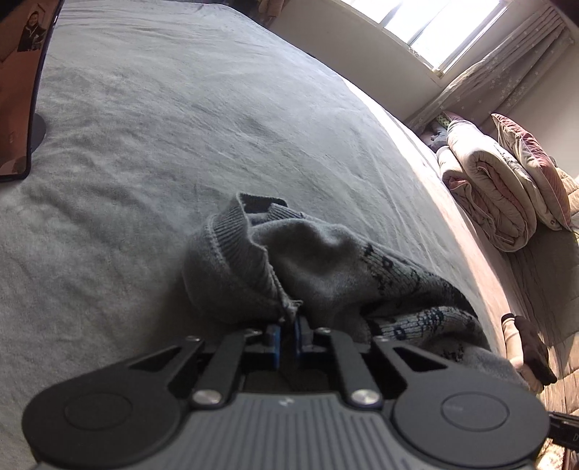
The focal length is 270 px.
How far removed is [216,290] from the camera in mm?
130

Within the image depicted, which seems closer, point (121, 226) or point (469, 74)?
point (121, 226)

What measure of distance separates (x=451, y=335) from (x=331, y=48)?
244.7 cm

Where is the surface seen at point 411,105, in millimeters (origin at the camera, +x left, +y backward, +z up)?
(-1098, -1901, 1300)

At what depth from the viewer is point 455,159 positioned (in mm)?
955

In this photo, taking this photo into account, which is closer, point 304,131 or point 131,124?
point 131,124

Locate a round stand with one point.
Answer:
(38, 131)

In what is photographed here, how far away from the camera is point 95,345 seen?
11.8cm

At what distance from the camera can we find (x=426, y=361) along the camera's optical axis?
73 mm

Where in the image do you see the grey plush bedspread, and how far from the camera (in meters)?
[163, 137], 0.235 meters

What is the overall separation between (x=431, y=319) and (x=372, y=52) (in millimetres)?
2431

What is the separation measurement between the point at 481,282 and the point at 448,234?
0.153 m

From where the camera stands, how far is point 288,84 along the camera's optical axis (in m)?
0.554

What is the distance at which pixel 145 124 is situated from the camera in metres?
0.231

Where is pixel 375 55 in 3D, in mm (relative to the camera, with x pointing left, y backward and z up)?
(-757, -1725, 1680)

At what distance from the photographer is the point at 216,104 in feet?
1.073

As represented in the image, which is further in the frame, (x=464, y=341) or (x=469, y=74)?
(x=469, y=74)

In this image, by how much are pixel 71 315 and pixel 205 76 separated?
0.411m

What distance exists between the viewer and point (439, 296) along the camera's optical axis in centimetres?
16.2
